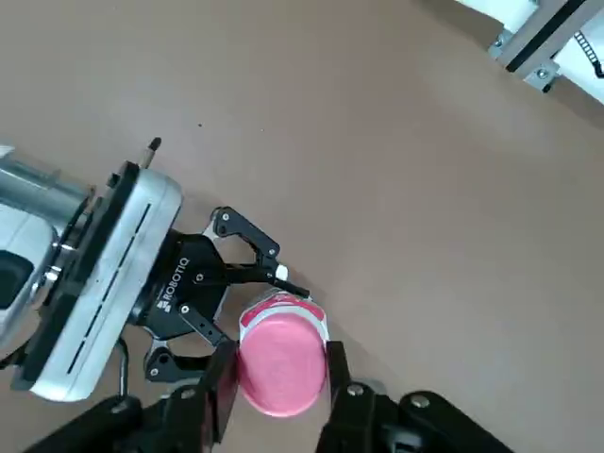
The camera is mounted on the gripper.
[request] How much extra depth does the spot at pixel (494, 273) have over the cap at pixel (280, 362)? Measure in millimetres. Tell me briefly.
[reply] The spot at pixel (494, 273) is 219 millimeters farther back.
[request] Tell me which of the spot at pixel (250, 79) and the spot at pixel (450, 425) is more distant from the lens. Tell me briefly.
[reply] I'd go with the spot at pixel (250, 79).
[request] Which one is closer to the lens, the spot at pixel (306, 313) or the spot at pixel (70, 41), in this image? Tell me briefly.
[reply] The spot at pixel (306, 313) is closer to the camera.
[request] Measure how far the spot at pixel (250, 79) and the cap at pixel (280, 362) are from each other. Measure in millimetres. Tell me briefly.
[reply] Around 337 millimeters, point to point.
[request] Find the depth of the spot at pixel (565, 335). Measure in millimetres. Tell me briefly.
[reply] The camera is 359 millimeters from the spot at pixel (565, 335).
